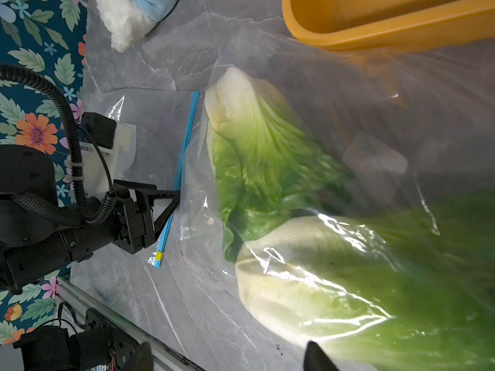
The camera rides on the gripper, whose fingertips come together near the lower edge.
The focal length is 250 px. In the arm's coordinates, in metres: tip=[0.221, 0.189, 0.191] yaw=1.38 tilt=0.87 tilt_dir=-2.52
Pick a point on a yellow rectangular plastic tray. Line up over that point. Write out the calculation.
Yellow rectangular plastic tray: pixel (407, 23)
Where the gripper would land: (308, 310)
Offset right in the image ≈ 0.056 m
Offset up in the image ≈ 0.169 m
Image right, in the arm's axes = (cos(yaw), sin(yaw)) = (cos(1.38), sin(1.38)) = (0.190, 0.982)
Image up, in the arm's axes = (-sin(yaw), cos(yaw)) = (-0.982, 0.190)
Move = offset right × image right + offset up × image up = 0.056 × (0.190, 0.982) + 0.169 × (-0.982, 0.190) = (-0.155, 0.087) m
New position = tip + move = (0.221, 0.189) + (-0.155, 0.087) = (0.066, 0.276) m
Length of the move = √((-0.155)² + 0.087²) = 0.178 m
Already lined up (within 0.02 m)? 0.178 ≥ 0.02, so no
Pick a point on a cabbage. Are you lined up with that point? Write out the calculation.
Cabbage: pixel (272, 166)
Where the gripper would land: (308, 310)
Offset right in the image ≈ -0.025 m
Offset up in the image ≈ 0.090 m
Image right, in the arm's axes = (cos(yaw), sin(yaw)) = (cos(1.38), sin(1.38)) = (0.190, 0.982)
Image up, in the arm's axes = (-sin(yaw), cos(yaw)) = (-0.982, 0.190)
Move = offset right × image right + offset up × image up = -0.025 × (0.190, 0.982) + 0.090 × (-0.982, 0.190) = (-0.093, -0.007) m
New position = tip + move = (0.221, 0.189) + (-0.093, -0.007) = (0.128, 0.182) m
Length of the move = √((-0.093)² + (-0.007)²) = 0.093 m
Lined up (within 0.02 m)? 0.093 ≥ 0.02, so no
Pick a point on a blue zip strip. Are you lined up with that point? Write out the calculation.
Blue zip strip: pixel (195, 94)
Where the gripper would land: (308, 310)
Offset right in the image ≈ -0.200 m
Offset up in the image ≈ 0.239 m
Image right, in the arm's axes = (cos(yaw), sin(yaw)) = (cos(1.38), sin(1.38)) = (0.190, 0.982)
Image up, in the arm's axes = (-sin(yaw), cos(yaw)) = (-0.982, 0.190)
Move = offset right × image right + offset up × image up = -0.200 × (0.190, 0.982) + 0.239 × (-0.982, 0.190) = (-0.273, -0.151) m
New position = tip + move = (0.221, 0.189) + (-0.273, -0.151) = (-0.052, 0.038) m
Length of the move = √((-0.273)² + (-0.151)²) = 0.312 m
Lined up (within 0.02 m)? 0.312 ≥ 0.02, so no
